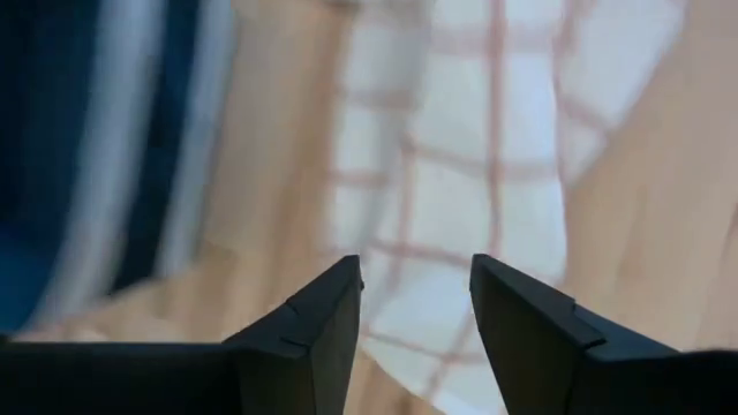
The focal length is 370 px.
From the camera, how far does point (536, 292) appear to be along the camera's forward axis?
8.0cm

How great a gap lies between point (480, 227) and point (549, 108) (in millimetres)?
84

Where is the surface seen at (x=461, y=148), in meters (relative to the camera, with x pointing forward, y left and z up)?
(0.246, -0.059, 0.042)

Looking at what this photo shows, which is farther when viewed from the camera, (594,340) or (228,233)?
(228,233)

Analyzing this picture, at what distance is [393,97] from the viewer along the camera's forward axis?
0.263 meters

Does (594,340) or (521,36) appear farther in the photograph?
(521,36)

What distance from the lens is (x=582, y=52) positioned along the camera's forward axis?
22.4 cm

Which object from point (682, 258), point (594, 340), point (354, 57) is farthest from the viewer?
point (354, 57)

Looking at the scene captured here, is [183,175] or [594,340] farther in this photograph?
[183,175]

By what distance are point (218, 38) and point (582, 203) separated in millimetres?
295

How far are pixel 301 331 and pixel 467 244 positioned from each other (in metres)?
0.193

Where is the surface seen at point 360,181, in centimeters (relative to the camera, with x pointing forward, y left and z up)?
(26.9, 0.9, 2.1)

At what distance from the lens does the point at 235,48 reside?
312 mm

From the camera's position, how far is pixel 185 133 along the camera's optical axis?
0.891ft

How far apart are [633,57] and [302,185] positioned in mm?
228

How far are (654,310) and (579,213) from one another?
6.6 cm

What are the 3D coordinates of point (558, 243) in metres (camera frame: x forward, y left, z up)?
(0.225, -0.113, -0.020)

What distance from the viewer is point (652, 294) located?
20.9cm

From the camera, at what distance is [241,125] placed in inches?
12.04

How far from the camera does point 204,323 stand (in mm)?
311

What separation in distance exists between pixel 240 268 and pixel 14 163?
272 millimetres

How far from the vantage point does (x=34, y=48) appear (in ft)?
1.188

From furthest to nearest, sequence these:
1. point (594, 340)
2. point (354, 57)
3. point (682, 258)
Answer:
point (354, 57) → point (682, 258) → point (594, 340)
